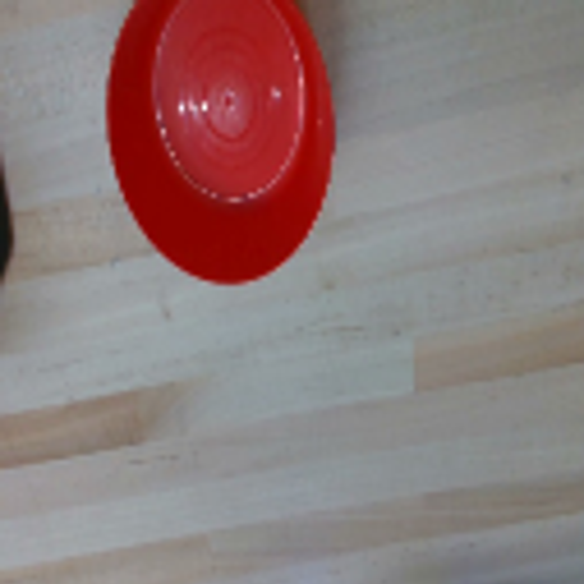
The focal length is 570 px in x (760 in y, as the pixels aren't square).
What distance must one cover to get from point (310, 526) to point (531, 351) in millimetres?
195

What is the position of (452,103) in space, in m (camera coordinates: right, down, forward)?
(0.095, -0.083, 0.336)

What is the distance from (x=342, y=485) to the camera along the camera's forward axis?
0.44 m

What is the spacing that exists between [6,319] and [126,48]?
0.569 ft

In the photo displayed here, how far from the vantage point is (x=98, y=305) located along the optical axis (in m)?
0.39

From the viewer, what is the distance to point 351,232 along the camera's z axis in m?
0.36

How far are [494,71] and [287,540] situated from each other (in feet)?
0.99

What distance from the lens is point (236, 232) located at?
34.7cm

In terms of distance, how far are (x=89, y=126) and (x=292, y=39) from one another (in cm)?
12.7

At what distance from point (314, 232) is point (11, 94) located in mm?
190

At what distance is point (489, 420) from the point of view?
0.41 m

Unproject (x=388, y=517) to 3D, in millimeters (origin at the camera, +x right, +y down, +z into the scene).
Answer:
(76, 133, 448)

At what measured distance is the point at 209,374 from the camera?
404 millimetres

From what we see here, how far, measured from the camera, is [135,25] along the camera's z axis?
30.7 cm

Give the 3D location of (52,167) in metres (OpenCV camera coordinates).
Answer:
(-0.146, -0.057, 0.352)

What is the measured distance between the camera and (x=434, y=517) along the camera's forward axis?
17.62 inches

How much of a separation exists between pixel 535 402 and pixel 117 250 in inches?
11.87

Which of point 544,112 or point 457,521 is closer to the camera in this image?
point 544,112

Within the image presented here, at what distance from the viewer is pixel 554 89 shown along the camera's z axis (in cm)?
33.3

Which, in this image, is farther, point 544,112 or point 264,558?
point 264,558
